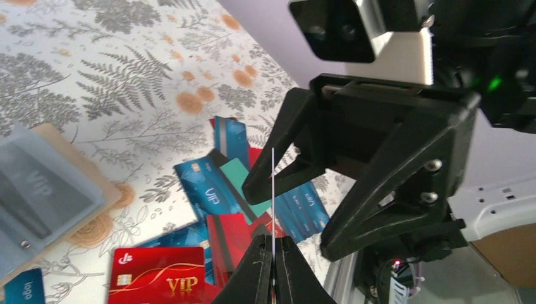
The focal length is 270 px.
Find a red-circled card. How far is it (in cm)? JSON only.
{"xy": [157, 273], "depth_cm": 25.9}
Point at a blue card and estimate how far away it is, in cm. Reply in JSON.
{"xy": [24, 288], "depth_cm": 20.8}
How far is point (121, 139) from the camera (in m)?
0.314
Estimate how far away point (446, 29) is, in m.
0.174
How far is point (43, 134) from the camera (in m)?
0.265
